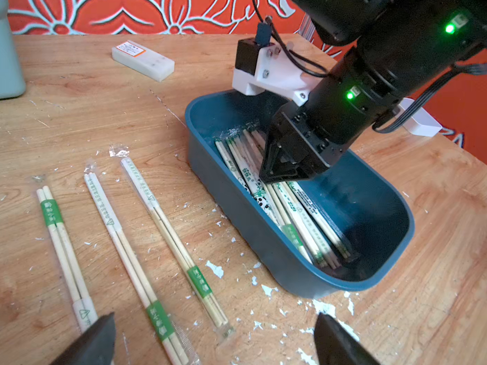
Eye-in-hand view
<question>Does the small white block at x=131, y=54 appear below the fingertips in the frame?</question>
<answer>No</answer>
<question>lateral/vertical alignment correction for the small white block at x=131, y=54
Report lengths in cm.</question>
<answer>Left 13.7 centimetres, up 10.6 centimetres</answer>
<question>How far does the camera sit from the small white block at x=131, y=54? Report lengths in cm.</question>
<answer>39.7 centimetres</answer>
